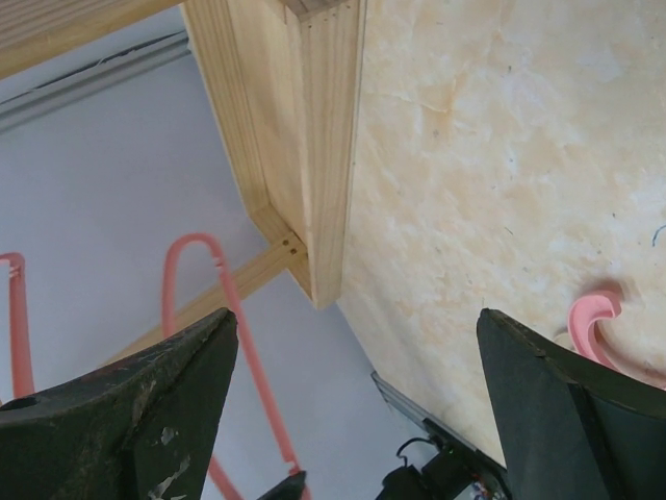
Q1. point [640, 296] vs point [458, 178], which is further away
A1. Point [458, 178] is further away.

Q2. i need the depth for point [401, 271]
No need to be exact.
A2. Maybe 50 centimeters.

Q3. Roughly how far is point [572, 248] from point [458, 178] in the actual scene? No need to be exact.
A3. roughly 9 centimeters

